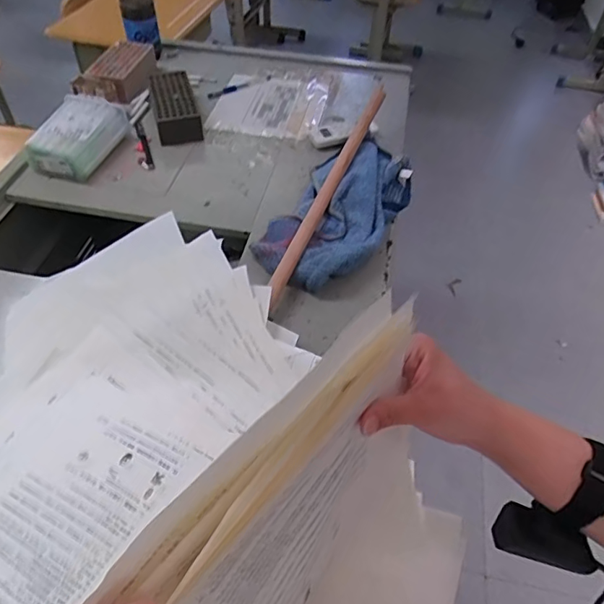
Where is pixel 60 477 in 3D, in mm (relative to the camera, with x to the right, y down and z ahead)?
(-247, 180, 522)

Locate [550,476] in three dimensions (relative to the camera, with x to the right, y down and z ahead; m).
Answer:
(0.172, 0.121, 0.353)

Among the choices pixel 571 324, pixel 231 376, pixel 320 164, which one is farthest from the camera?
pixel 571 324

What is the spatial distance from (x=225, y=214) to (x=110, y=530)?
0.501m

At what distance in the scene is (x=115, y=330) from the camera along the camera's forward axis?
2.127 ft

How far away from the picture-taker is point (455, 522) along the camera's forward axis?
1.577ft

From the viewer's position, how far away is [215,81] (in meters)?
1.182

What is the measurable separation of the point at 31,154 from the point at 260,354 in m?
0.576

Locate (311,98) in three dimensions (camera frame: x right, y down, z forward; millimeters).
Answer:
(20, -442, 1109)

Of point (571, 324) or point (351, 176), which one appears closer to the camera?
point (351, 176)

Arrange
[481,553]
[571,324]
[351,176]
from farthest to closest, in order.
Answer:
[571,324] → [481,553] → [351,176]

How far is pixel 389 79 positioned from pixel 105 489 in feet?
3.487

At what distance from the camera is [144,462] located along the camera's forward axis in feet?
1.712

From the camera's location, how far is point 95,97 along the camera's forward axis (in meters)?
0.927

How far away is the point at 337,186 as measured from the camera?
77.8cm

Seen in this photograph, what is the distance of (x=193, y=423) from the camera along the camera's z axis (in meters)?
0.575

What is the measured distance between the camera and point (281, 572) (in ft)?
1.034

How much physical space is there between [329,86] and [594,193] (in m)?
1.868

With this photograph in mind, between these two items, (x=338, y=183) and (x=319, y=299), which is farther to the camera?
(x=338, y=183)

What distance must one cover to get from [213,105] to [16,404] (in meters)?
0.734

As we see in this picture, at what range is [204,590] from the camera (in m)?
0.250

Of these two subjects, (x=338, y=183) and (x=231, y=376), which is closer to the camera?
(x=231, y=376)

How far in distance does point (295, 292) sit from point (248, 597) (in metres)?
0.452
